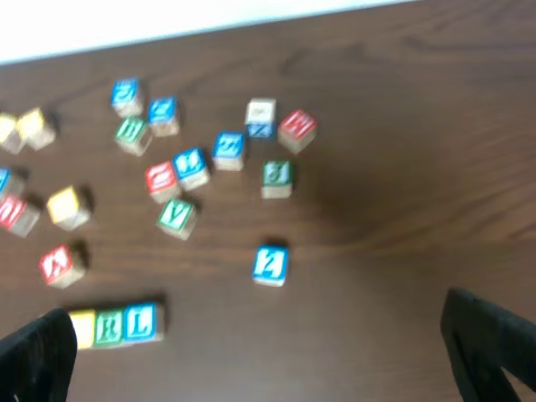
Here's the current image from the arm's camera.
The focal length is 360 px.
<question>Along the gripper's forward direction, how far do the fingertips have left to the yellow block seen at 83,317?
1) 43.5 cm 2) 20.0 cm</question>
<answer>2) 20.0 cm</answer>
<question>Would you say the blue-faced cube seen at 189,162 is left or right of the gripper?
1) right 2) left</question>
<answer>2) left</answer>
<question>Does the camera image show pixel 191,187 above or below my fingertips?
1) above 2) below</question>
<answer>1) above</answer>
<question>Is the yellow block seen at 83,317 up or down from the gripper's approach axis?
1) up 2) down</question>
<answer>2) down</answer>
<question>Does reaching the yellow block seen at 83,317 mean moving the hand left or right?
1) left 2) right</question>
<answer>1) left</answer>
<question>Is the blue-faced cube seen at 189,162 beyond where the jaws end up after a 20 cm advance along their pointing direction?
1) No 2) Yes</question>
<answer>2) Yes</answer>
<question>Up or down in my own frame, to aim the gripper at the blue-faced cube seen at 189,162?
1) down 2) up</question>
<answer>1) down</answer>
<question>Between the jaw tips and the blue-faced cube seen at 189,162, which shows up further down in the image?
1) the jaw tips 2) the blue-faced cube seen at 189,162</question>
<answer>1) the jaw tips</answer>
